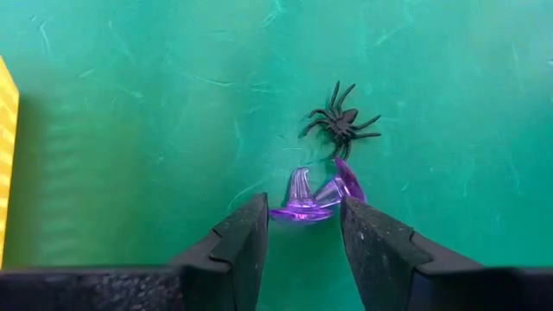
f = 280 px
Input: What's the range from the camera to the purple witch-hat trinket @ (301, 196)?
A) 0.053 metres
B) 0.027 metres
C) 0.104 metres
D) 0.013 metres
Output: C
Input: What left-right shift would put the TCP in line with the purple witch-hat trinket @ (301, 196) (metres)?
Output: left by 0.002 metres
